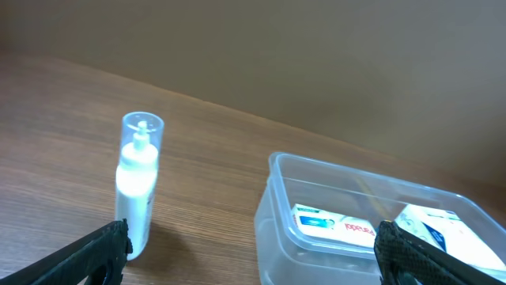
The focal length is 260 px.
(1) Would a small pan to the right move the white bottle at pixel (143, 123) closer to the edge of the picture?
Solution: yes
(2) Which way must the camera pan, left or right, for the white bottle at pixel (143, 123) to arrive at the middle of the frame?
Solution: left
